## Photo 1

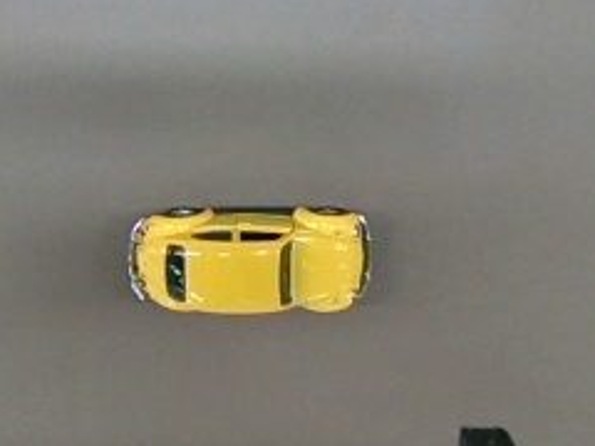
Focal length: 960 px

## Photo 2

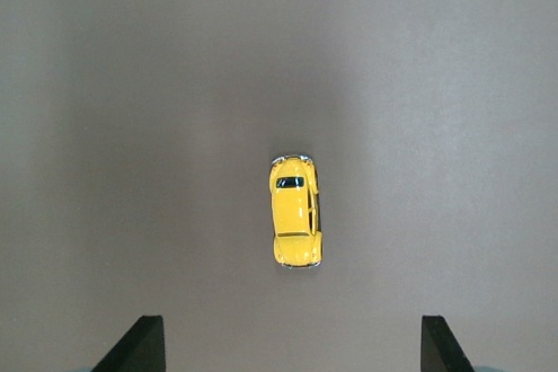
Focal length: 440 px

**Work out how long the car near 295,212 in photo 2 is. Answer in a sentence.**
From one end to the other, the car near 295,212 in photo 2 is roughly 0.108 m.

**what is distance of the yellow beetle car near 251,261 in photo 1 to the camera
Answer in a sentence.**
Measured from the camera, the yellow beetle car near 251,261 in photo 1 is 0.430 m away.

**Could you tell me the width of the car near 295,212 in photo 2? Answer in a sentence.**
The breadth of the car near 295,212 in photo 2 is about 0.045 m.

